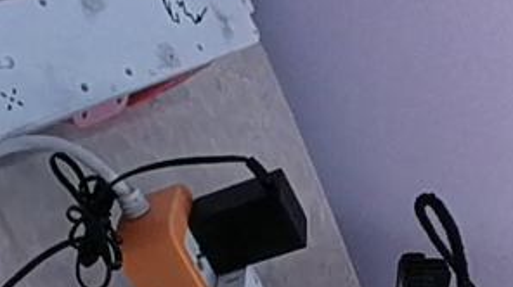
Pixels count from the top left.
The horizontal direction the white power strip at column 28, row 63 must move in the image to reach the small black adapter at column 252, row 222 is right.
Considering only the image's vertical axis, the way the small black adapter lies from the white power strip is down.
